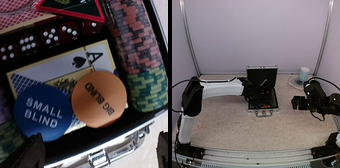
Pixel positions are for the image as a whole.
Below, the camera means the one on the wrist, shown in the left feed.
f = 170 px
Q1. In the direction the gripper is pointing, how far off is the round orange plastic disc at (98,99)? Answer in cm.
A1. 4.7 cm

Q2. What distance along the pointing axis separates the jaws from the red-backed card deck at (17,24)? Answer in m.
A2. 0.064 m

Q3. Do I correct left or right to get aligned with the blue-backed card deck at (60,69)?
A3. left

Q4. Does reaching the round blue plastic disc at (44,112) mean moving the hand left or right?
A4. left

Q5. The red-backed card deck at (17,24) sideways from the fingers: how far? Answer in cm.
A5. left 6.8 cm

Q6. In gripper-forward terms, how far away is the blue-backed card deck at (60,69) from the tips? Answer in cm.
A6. 5.4 cm

